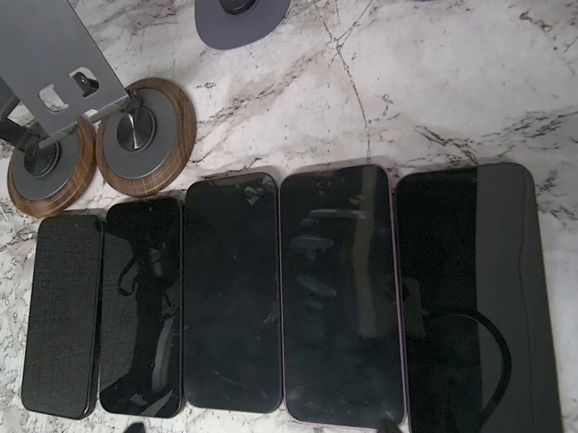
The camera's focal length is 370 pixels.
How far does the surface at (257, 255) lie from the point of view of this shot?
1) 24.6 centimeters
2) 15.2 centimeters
1) 24.6 centimeters

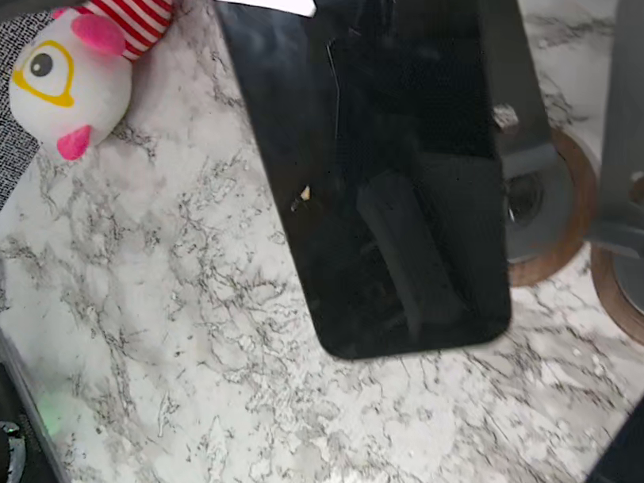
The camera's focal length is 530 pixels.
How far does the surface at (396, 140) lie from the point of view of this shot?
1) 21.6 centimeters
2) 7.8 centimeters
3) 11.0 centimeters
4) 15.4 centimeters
4) 15.4 centimeters

